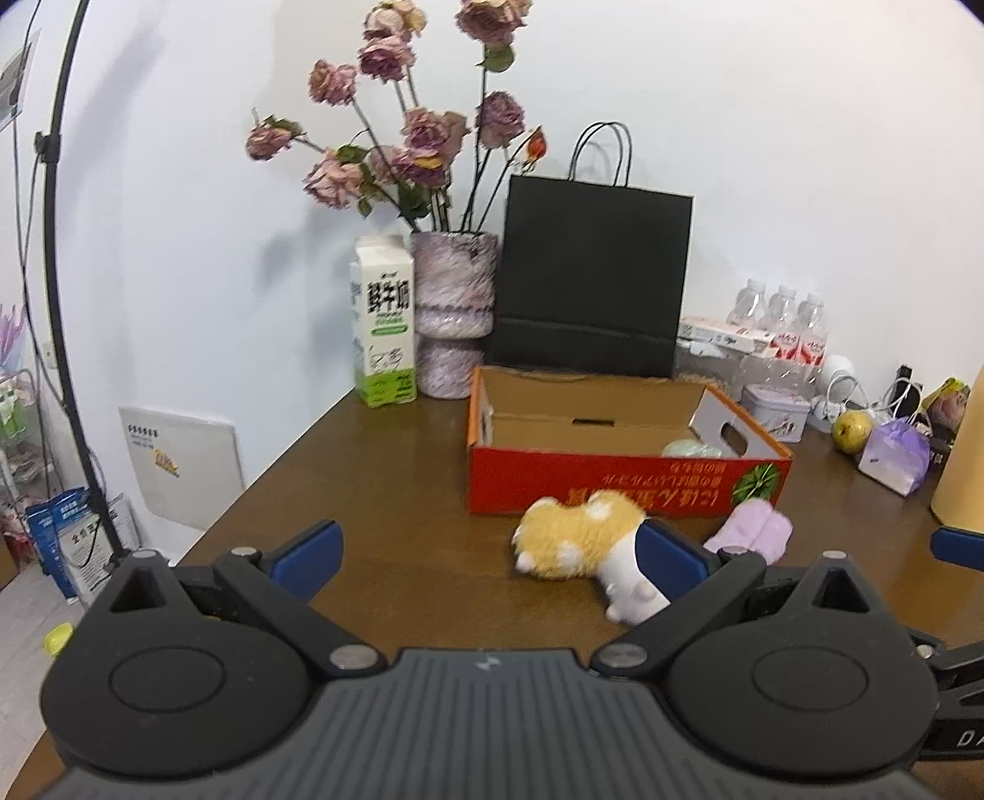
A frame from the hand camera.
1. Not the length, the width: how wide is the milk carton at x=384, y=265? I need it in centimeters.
Approx. 8 centimeters.
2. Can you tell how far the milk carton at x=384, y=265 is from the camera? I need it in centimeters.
Approx. 57 centimeters.
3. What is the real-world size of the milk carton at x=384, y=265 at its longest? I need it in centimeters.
Approx. 23 centimeters.
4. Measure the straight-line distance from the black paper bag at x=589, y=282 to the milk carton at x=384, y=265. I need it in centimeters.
Approx. 27 centimeters.
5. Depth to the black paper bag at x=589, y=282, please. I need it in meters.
Approx. 0.59 meters.
